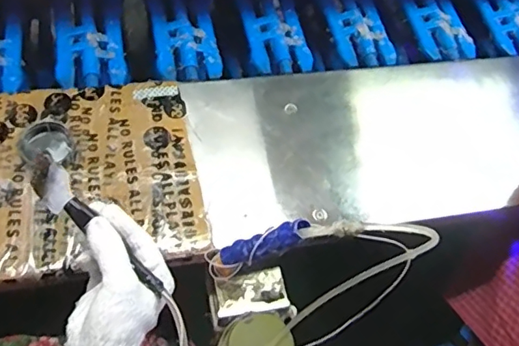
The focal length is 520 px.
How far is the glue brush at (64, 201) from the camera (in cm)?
46.2
